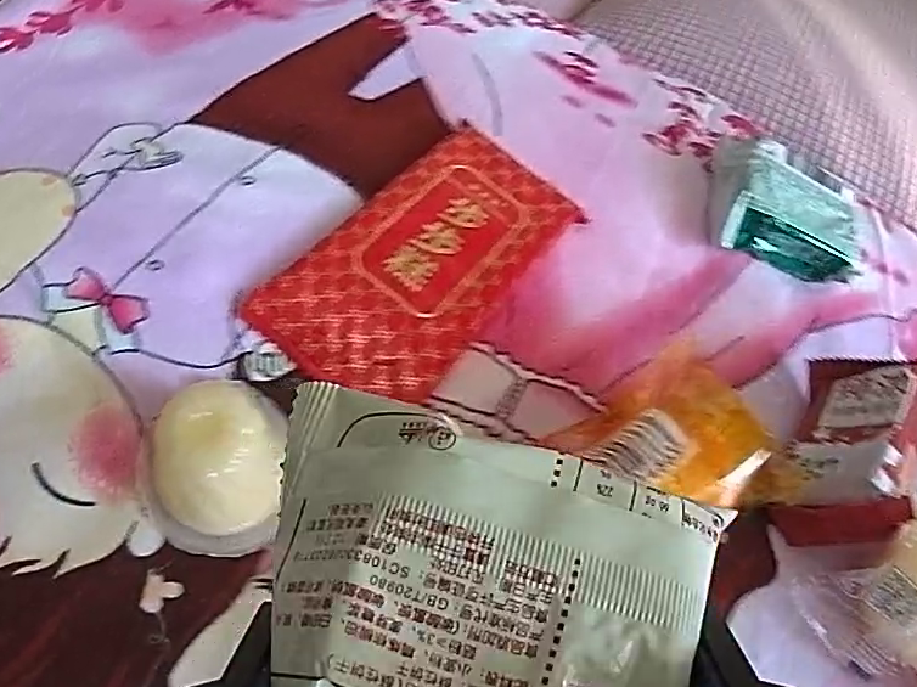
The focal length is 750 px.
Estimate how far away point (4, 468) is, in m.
0.175
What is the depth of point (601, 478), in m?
0.110
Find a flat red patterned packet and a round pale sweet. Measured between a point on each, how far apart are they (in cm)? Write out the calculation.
Flat red patterned packet: at (420, 268), depth ≈ 22.7 cm
Round pale sweet: at (213, 462), depth ≈ 16.7 cm
Difference in the image plane ≈ 7.2 cm
Depth difference = 22.7 - 16.7 = 6.0 cm
Straight-line distance = √(difference in the image plane² + depth difference²) = √(7.2² + 6.0²) = 9.4 cm
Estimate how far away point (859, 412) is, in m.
0.229
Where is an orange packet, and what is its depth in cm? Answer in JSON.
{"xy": [669, 432], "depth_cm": 18.1}
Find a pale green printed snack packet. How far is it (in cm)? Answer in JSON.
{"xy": [493, 608], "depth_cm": 10.0}
